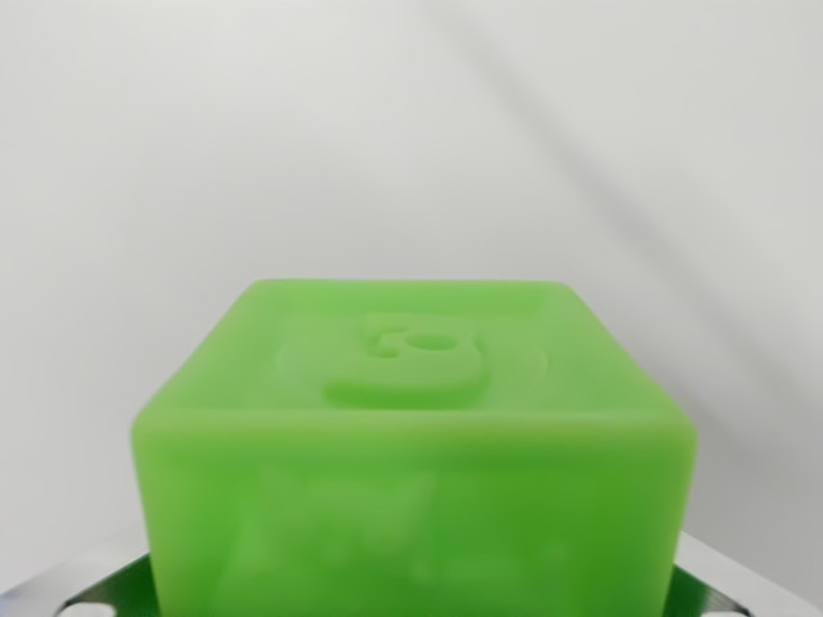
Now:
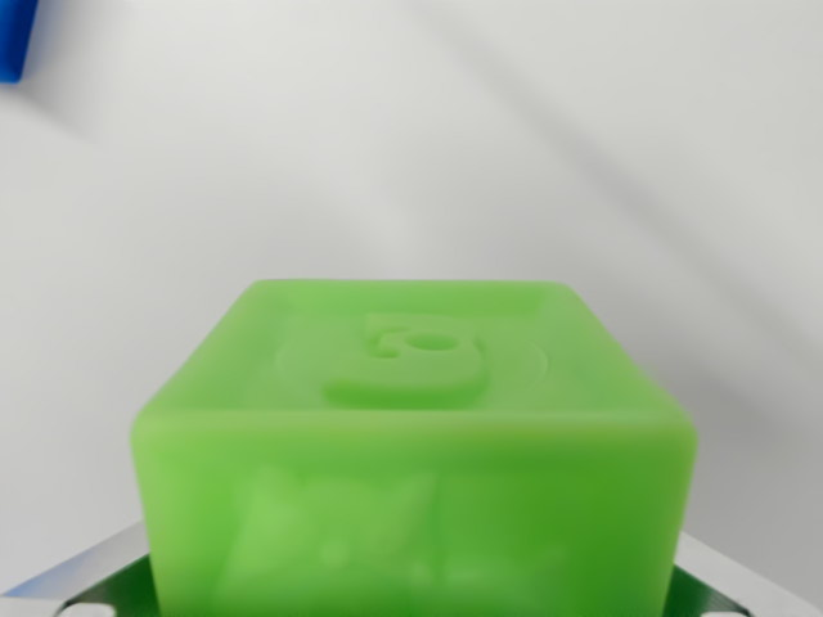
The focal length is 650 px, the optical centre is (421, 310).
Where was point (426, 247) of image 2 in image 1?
[324, 172]
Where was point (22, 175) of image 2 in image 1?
out of view
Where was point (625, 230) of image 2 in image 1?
[539, 175]
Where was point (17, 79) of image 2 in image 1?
out of view
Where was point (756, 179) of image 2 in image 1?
[680, 132]
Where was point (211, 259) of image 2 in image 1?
[87, 162]
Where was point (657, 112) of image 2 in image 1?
[580, 47]
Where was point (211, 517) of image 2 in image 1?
moved
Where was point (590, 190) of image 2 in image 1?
[504, 127]
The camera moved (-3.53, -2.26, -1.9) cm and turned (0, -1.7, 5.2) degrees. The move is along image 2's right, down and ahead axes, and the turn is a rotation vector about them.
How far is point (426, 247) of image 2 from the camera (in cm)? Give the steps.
Same point in image 1: (324, 172)
Lens distortion: small
Without the rotation = (324, 172) rotated by (0, 1.7, -5.2) degrees = (332, 181)
Disparity in x = 332 − 426 = -94 px
Pixels from centre = 332 − 421 = -89 px
Depth = (focal length × move right − pixels from centre × move ahead) ÷ disparity = (650 × (-3.53) − (-89) × (-1.9)) ÷ (-94) = (-2294.5 − 169.1) ÷ (-94) = -2463.6 ÷ (-94) = 26.2 cm
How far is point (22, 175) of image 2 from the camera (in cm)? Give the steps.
Same point in image 1: out of view, so can't triangulate
Depth ≈ 25.6 cm
